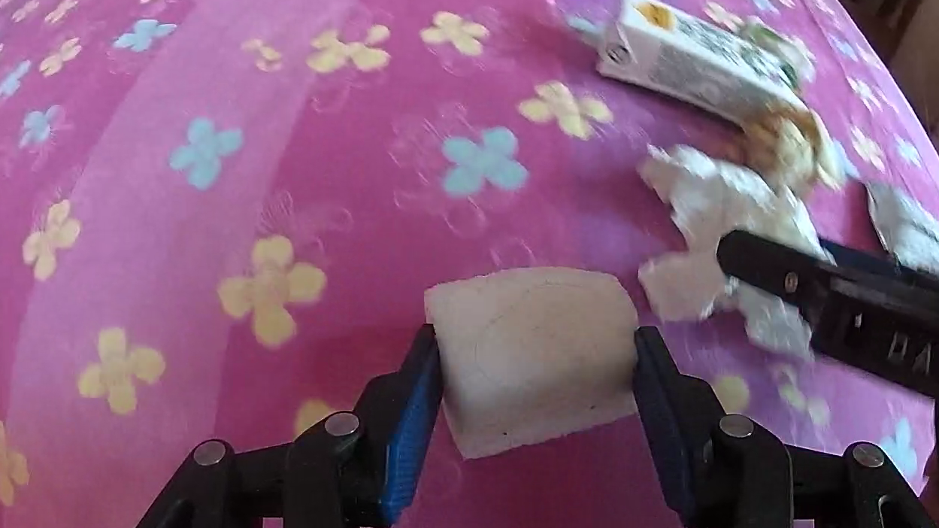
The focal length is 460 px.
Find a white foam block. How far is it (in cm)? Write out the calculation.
Location: (537, 352)
Edges: (444, 374), (633, 333)
Size in the image = √((633 - 444)² + (374 - 333)²) = 193 px
Physical size ≈ 4.8 cm
Depth = focal length · physical size / size in the image = 460 · 4.8 / 193 = 11.4 cm
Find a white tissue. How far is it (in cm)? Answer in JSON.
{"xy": [713, 199], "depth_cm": 18.4}
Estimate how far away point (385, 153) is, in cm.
18.5
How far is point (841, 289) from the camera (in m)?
0.102
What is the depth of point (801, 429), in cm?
15.9
